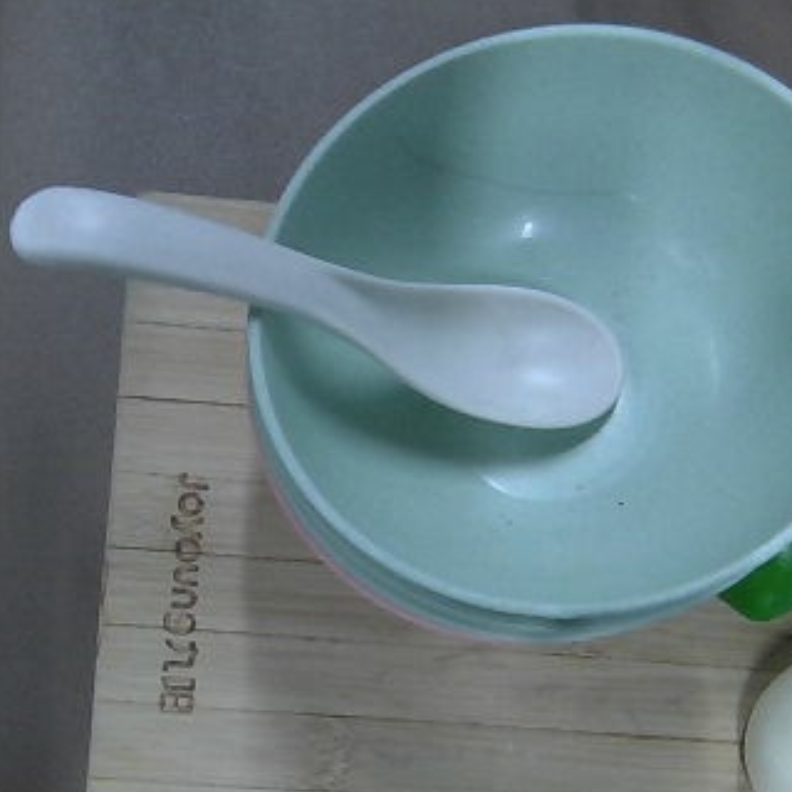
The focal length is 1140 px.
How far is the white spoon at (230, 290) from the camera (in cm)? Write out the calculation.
Physical size ≈ 15.0 cm
Edges: (11, 240), (621, 381)
Size in the image = √((621 − 11)² + (381 − 240)²) = 626 px
Distance = focal length × physical size ÷ size in the image = 1140 × 15.0 ÷ 626 = 27.3 cm
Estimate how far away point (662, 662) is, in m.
0.348
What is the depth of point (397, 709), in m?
0.340
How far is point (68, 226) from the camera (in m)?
0.235
